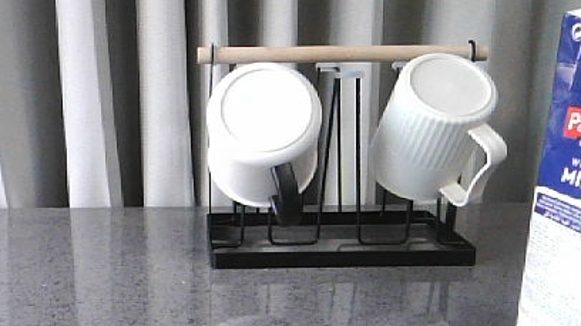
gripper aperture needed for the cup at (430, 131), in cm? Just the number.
9.6

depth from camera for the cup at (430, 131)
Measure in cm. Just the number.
52.6

